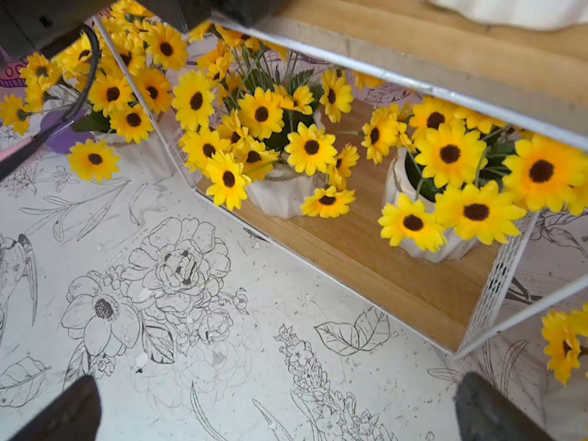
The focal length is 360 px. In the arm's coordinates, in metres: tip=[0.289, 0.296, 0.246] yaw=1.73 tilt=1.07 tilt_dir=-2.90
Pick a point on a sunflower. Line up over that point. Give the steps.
Sunflower: at (405, 221)
Where the gripper would land: (323, 436)
Error right in the picture ≈ 0.062 m
Error up in the picture ≈ 0.097 m
Picture right, in the arm's axes = (cos(yaw), sin(yaw)) = (cos(1.73), sin(1.73)) = (-0.159, 0.987)
Picture up, in the arm's axes = (-sin(yaw), cos(yaw)) = (-0.987, -0.159)
Move = error right × picture right + error up × picture up = 0.062 × (-0.159, 0.987) + 0.097 × (-0.987, -0.159) = (-0.106, 0.046) m
Goal = tip + move = (0.289, 0.296) + (-0.106, 0.046) = (0.183, 0.342) m
Length of the move = √((-0.106)² + 0.046²) = 0.116 m
Already lined up (within 0.02 m)? 0.116 ≥ 0.02, so no
